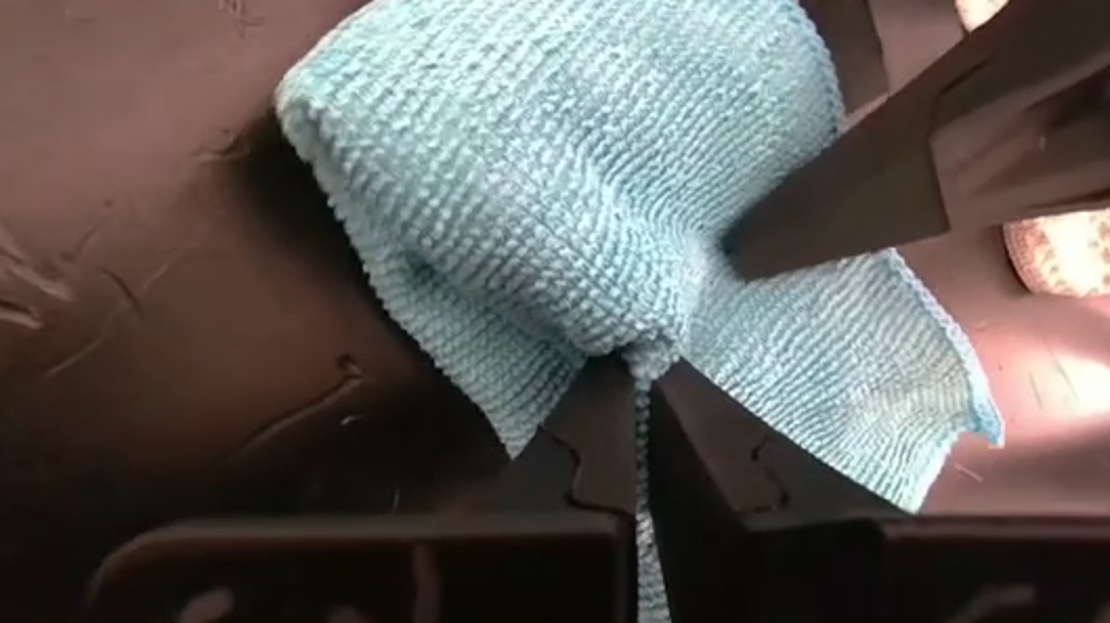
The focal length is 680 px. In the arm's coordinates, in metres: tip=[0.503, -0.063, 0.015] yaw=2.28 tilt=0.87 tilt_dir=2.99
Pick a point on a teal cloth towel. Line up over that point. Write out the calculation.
Teal cloth towel: at (552, 110)
Spot straight below the gripper: (561, 382)
Error right in the picture ~ -0.020 m
Error up in the picture ~ 0.040 m
Picture right, in the arm's axes = (cos(yaw), sin(yaw)) = (cos(2.28), sin(2.28)) = (-0.651, 0.759)
Picture up, in the arm's axes = (-sin(yaw), cos(yaw)) = (-0.759, -0.651)
Move = error right * picture right + error up * picture up = -0.020 * (-0.651, 0.759) + 0.040 * (-0.759, -0.651) = (-0.017, -0.041) m
Goal = tip + move = (0.503, -0.063) + (-0.017, -0.041) = (0.486, -0.104) m
Length of the move = sqrt((-0.017)**2 + (-0.041)**2) = 0.044 m
Lined up before the move (within 0.02 m)? 0.044 >= 0.02, so no
